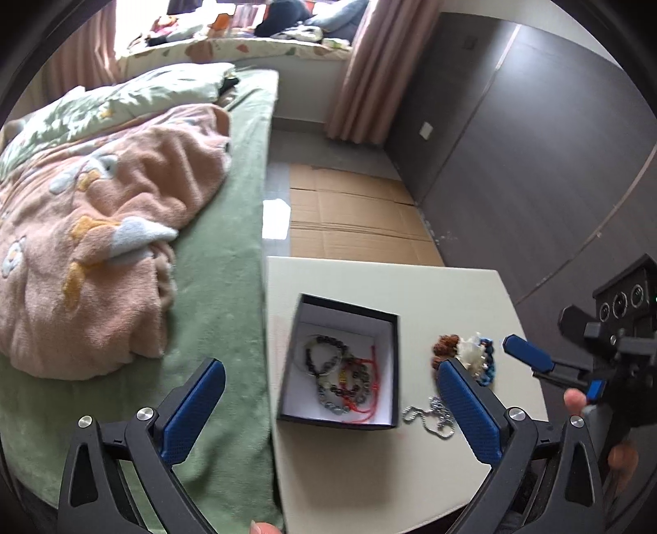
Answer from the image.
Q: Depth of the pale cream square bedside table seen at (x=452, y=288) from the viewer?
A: 37.6 centimetres
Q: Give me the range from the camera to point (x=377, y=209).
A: 116.1 centimetres
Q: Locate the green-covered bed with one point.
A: (x=218, y=288)
